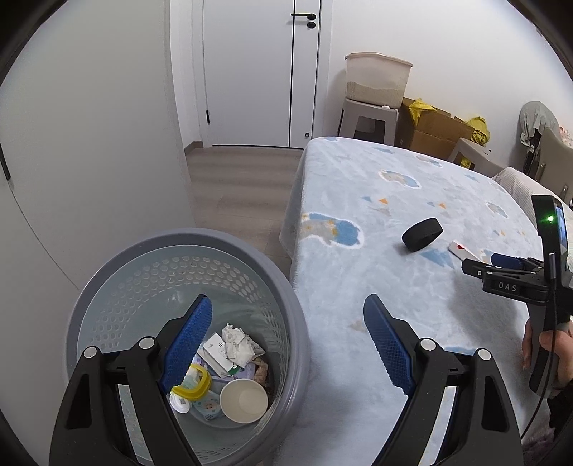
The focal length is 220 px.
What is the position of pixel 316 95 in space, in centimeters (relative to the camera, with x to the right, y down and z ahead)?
(18.6, -95.7, 117.3)

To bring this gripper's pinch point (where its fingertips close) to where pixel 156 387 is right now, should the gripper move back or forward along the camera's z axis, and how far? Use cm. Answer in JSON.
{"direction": "back", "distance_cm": 8.2}

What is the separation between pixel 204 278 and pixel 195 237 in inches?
2.75

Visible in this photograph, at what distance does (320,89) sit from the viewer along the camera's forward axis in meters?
1.135

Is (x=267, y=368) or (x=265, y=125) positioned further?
(x=265, y=125)

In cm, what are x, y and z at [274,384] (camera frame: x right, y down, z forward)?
(-2.2, 22.8, 31.0)

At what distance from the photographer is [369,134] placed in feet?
3.742

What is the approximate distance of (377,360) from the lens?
6.25 inches

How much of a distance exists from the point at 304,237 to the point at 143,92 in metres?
0.534

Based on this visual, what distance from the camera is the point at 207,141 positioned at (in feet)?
4.969

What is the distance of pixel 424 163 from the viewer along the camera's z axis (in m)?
0.455

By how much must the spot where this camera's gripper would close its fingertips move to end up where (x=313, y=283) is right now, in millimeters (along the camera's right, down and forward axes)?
(26, 3, 84)

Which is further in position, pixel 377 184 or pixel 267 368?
pixel 377 184

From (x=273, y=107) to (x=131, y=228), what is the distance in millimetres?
1245

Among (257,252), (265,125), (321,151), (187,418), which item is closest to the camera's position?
(257,252)

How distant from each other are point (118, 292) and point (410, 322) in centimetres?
34.0

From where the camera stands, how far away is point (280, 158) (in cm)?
140.5

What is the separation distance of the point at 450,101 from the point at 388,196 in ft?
4.646

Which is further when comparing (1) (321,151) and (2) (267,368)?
(1) (321,151)

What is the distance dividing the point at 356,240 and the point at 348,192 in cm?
10.6

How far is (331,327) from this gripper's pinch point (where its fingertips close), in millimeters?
75

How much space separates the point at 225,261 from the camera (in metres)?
0.246

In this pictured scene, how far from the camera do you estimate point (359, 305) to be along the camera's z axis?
0.648 ft

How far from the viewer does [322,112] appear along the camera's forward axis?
1256mm

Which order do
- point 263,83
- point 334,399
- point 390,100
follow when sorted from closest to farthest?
1. point 334,399
2. point 390,100
3. point 263,83

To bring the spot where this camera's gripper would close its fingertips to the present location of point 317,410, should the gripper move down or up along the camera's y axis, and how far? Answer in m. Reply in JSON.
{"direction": "down", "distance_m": 0.091}

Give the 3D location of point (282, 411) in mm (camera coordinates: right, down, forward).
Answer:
(-3, 111, 117)
